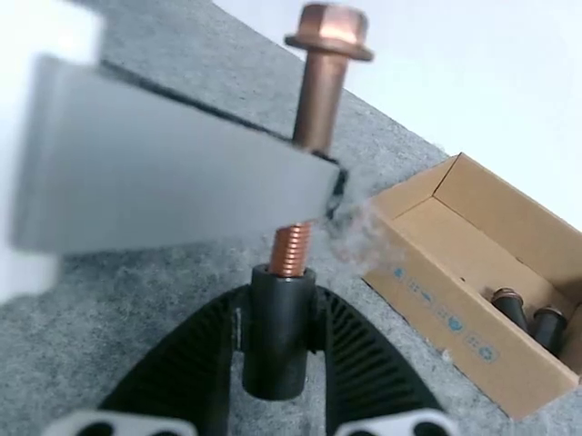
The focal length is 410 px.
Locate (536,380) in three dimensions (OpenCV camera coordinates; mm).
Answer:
(122, 84, 214)

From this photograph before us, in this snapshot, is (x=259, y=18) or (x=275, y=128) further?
(x=259, y=18)

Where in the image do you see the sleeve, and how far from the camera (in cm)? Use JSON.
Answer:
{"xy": [275, 355], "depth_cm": 11.2}

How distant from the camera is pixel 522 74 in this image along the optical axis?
15.41 inches

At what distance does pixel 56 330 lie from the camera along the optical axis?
197 millimetres

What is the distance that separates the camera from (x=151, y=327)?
21.2 centimetres

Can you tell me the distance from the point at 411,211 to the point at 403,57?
0.667 ft

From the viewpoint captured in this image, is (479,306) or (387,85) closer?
(479,306)

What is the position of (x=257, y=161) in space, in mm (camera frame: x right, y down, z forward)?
(-8, -10, 72)

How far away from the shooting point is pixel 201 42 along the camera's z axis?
49.4cm

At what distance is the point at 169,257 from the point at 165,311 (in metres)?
0.038

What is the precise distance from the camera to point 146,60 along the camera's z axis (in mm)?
422

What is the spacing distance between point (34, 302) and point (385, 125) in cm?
38.2

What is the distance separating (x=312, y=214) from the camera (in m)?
0.096

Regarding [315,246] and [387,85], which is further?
[387,85]

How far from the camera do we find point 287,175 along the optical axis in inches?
3.21

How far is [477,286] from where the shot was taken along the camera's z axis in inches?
12.07

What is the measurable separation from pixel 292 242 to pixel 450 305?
16.0 cm
